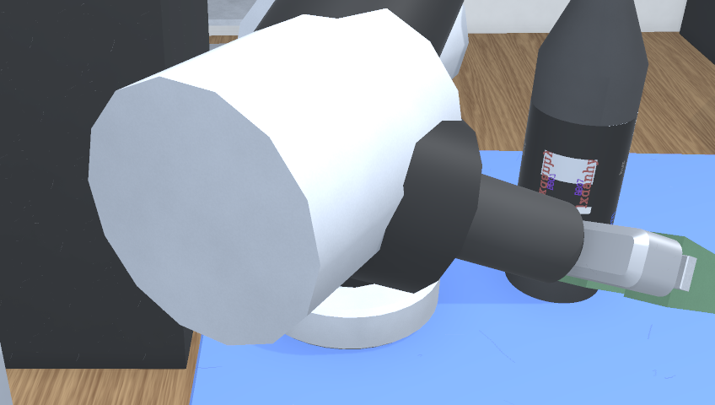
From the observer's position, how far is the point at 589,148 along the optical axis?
601mm

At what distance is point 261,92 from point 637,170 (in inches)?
25.82

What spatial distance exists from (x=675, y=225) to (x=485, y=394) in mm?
307

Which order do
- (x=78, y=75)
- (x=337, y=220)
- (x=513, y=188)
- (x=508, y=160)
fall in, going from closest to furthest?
(x=337, y=220) < (x=513, y=188) < (x=508, y=160) < (x=78, y=75)

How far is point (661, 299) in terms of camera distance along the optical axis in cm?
40.6

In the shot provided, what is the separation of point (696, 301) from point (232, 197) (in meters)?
0.242

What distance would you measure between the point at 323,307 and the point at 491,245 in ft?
0.739

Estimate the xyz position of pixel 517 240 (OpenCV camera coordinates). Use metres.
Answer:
(0.072, 0.017, 0.391)

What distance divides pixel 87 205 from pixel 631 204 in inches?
34.01

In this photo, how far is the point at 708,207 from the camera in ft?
2.660

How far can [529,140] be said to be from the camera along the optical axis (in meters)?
0.630

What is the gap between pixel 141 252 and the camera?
0.343m

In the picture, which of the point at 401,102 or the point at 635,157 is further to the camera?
the point at 635,157

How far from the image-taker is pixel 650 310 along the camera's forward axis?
26.10 inches

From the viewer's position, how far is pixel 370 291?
1.998 feet

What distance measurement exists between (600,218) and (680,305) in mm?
230

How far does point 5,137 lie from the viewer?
4.203ft

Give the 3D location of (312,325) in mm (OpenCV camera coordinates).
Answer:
(-31, 85, 596)

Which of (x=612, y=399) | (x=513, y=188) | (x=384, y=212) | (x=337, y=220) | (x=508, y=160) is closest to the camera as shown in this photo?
(x=337, y=220)

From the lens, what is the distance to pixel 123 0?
3.900 ft

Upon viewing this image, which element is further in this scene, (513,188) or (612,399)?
(612,399)

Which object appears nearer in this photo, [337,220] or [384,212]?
[337,220]

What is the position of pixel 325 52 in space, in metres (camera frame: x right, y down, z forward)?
(-0.012, -0.057, 0.331)
